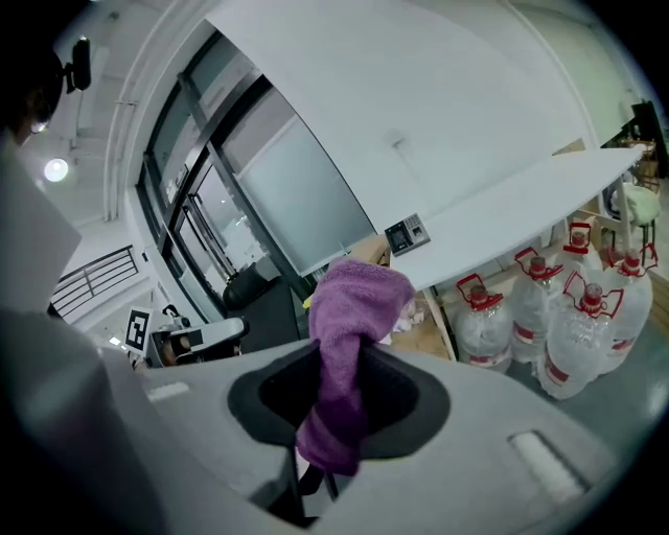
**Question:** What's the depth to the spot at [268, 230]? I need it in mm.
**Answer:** 1500 mm

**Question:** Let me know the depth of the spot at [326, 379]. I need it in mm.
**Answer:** 90 mm

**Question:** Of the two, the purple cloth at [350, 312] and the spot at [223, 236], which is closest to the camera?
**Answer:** the purple cloth at [350, 312]

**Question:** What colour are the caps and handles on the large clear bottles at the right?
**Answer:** The caps and handles on the bottles are red.

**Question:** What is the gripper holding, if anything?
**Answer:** A fuzzy cloth

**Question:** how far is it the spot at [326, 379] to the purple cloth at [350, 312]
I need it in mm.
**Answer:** 48 mm

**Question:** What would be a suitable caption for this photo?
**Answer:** A wide-angle wrist camera view of a gripper at work in a bright white room with large windows.

